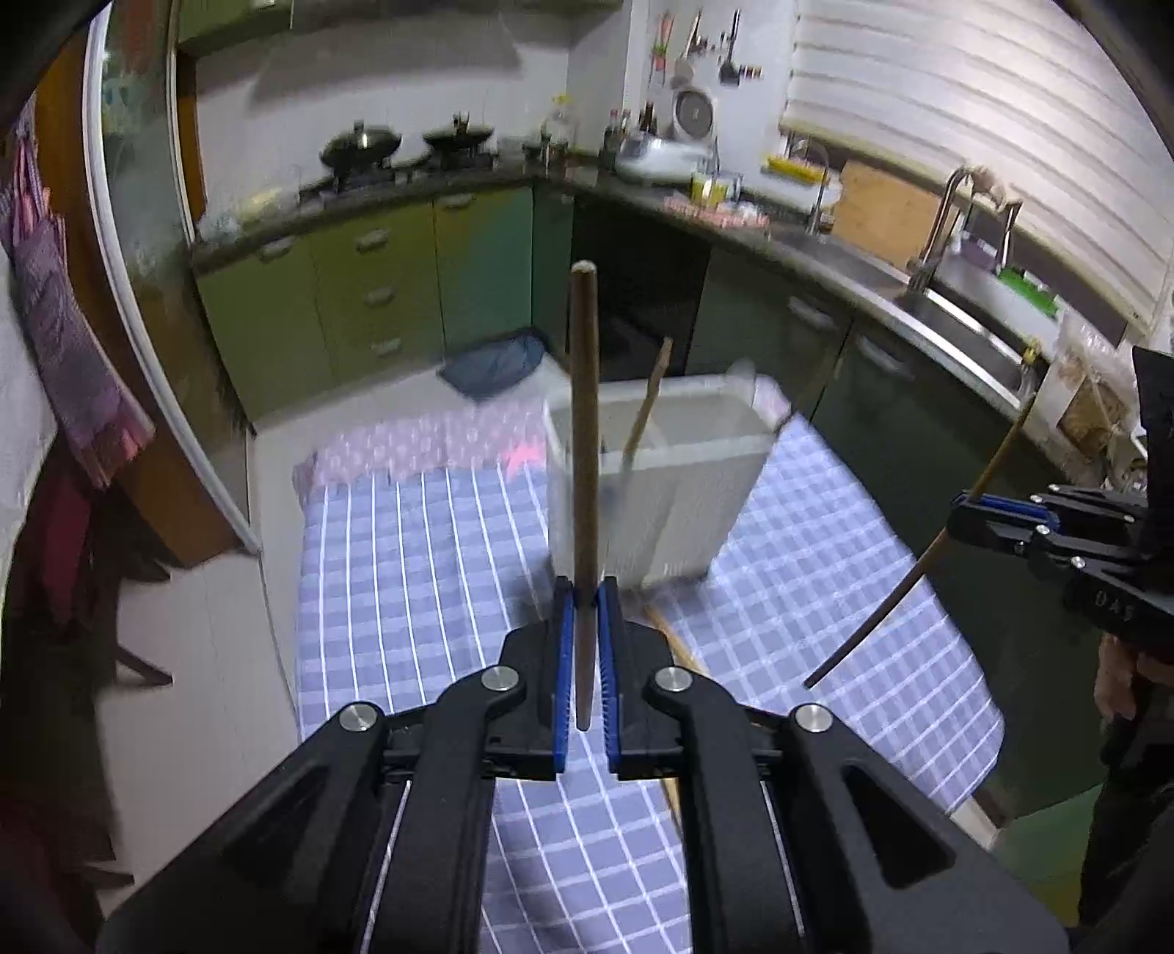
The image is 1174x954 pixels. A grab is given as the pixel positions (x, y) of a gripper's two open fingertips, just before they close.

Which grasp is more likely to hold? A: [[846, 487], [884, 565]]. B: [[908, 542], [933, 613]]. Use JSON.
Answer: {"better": "B", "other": "finger_hits_object"}

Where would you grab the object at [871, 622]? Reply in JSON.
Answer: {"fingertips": [[911, 548], [931, 607]]}

